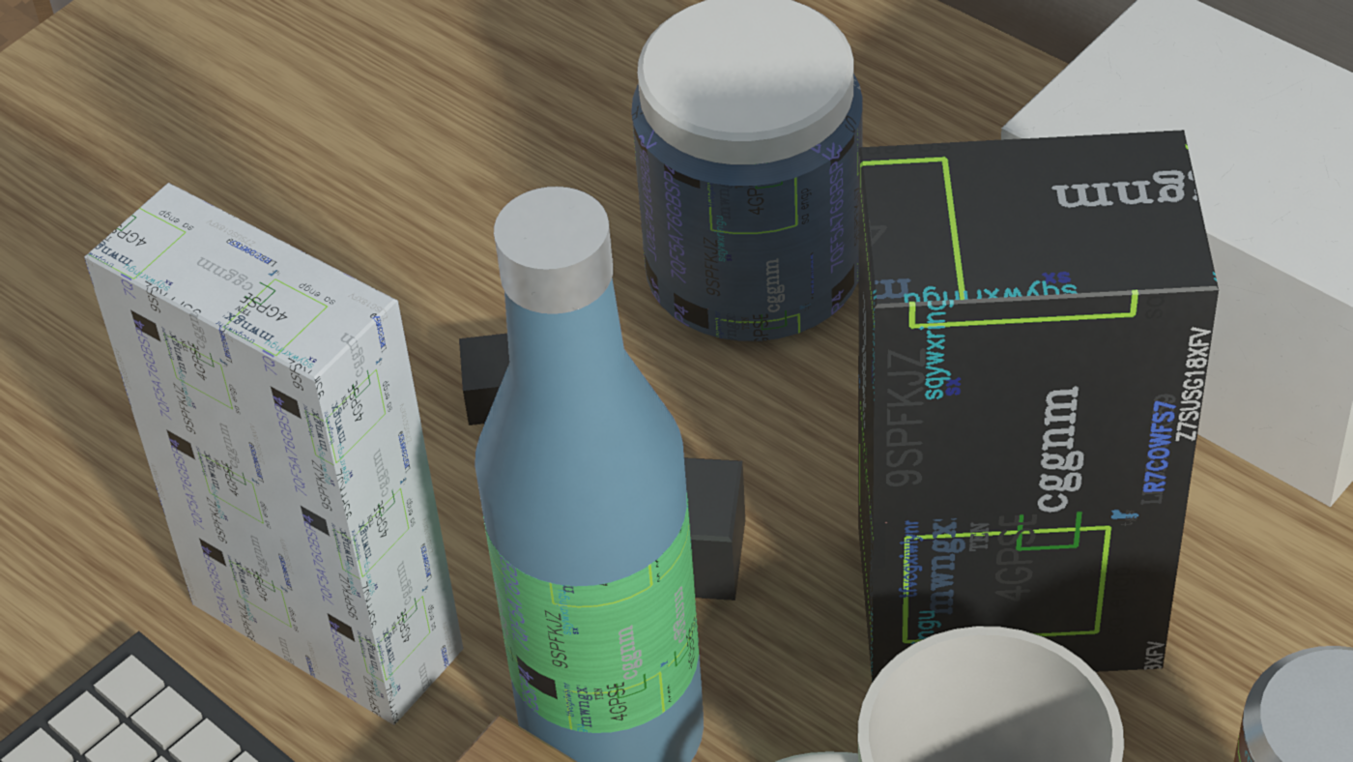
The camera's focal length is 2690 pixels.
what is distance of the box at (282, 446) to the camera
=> 791 millimeters
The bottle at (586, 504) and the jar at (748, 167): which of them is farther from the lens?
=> the jar
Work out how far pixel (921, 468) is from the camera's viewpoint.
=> 798 millimeters
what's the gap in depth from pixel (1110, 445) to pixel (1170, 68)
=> 133 millimeters
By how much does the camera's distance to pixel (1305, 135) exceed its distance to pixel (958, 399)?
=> 125 millimeters
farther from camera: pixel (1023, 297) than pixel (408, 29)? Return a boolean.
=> false
